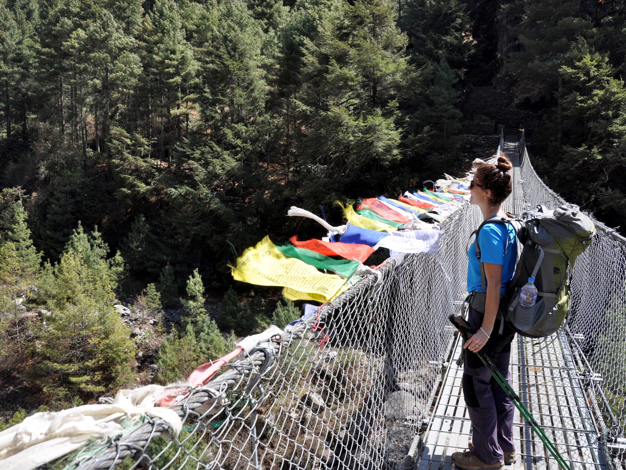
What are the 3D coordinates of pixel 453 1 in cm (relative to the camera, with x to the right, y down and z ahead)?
(749, -1246, 2414)

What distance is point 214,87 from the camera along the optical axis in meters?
21.0

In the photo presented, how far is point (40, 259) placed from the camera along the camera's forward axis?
22.4m

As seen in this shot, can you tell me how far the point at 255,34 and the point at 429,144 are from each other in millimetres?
12590

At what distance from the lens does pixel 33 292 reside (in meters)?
20.9

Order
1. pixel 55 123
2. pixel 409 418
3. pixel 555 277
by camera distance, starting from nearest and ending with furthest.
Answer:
pixel 555 277 → pixel 409 418 → pixel 55 123

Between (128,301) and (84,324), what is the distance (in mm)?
4227

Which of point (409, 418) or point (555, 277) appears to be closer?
point (555, 277)

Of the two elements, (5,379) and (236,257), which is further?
(5,379)

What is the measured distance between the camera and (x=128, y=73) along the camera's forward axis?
24.8 meters

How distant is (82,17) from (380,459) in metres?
34.0

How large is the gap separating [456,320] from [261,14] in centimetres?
3387

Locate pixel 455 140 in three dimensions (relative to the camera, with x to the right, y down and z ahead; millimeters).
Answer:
(5823, -3861, 18531)

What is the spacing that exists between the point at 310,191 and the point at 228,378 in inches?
634

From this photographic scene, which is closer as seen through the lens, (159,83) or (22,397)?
(22,397)

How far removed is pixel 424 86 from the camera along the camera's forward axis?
65.8 feet

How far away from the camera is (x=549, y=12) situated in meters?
19.5

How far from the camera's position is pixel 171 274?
20666mm

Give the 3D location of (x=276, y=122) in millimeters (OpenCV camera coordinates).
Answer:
(-1677, -5100, 20398)

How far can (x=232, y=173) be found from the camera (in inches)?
772

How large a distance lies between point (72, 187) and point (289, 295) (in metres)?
26.8

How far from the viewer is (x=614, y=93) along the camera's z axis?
1609cm

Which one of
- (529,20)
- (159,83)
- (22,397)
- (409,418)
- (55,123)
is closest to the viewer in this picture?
(409,418)
